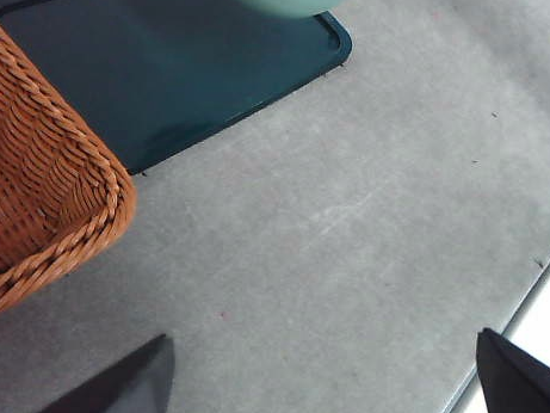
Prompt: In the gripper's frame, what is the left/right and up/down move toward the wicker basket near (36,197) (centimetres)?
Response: The gripper should go 17.3cm to the left and 3.1cm down.

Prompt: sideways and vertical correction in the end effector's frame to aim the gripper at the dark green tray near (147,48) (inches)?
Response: You'd move 5.5in to the left and 1.8in up.

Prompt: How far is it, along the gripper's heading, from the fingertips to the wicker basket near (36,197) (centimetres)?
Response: Approximately 20.0cm.

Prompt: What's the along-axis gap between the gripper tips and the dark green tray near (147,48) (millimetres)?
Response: Roughly 329mm ahead of the tips.

